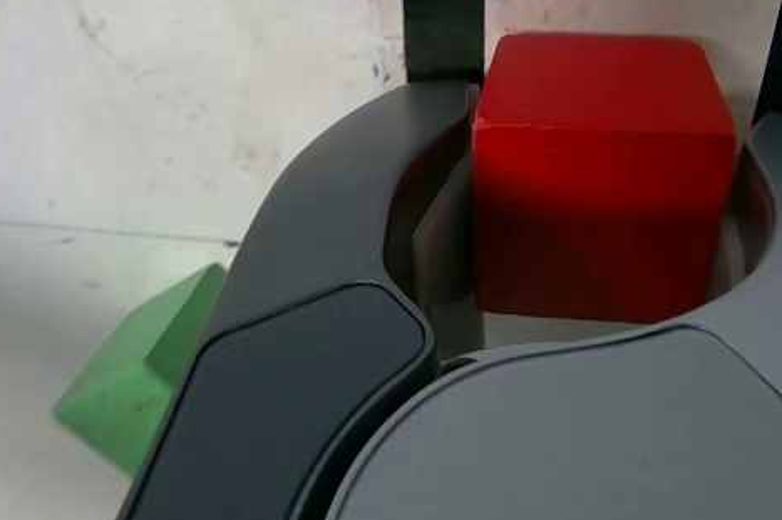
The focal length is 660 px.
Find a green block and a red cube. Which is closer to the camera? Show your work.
Green block: at (116, 405), depth ≈ 16.3 cm
Red cube: at (603, 137), depth ≈ 9.8 cm
Depths: 9.8 < 16.3
Answer: red cube
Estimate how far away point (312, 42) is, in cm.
14.8
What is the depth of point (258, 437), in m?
0.062
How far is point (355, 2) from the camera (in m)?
0.142
